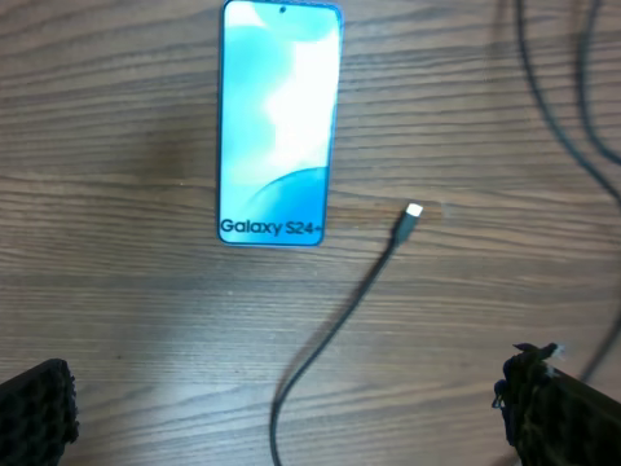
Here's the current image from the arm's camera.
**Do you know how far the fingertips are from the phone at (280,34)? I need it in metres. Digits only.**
0.231

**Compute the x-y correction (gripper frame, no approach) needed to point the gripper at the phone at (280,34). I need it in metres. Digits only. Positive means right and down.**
(0.002, -0.069)

